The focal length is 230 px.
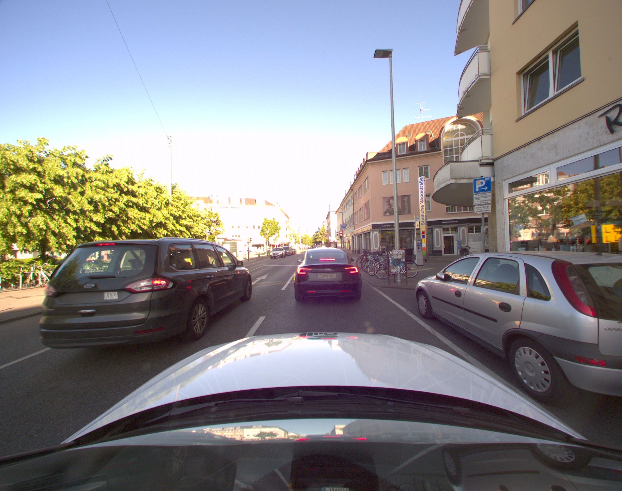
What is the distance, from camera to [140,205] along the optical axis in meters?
15.4

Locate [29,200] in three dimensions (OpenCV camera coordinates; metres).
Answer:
(-12.16, -1.84, 9.88)

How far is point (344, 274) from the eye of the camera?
19.2 feet

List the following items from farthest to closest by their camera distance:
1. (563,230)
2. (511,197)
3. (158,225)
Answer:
(158,225), (511,197), (563,230)

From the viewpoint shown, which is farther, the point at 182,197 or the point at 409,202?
the point at 409,202

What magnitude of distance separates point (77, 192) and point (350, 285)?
1455 cm

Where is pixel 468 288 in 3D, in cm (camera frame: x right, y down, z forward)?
(221, 63, 334)

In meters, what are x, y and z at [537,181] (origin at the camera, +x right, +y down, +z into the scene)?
(7.85, -2.18, 8.22)

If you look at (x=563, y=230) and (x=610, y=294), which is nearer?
(x=610, y=294)

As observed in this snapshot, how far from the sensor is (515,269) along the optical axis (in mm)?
2656

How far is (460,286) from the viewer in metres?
3.45

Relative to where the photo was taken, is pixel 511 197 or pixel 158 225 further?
pixel 158 225

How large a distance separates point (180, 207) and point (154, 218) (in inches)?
140

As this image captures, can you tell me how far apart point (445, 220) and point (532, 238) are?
1880 cm

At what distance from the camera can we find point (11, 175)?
9.87 meters

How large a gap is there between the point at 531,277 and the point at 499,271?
0.33 meters

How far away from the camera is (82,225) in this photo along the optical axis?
11.8m

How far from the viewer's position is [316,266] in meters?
5.92

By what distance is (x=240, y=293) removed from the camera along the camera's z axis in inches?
237

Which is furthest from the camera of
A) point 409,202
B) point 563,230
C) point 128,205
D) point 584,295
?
point 409,202

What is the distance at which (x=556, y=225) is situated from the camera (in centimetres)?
797

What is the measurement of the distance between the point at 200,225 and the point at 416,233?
2243 centimetres

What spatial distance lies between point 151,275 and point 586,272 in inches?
189
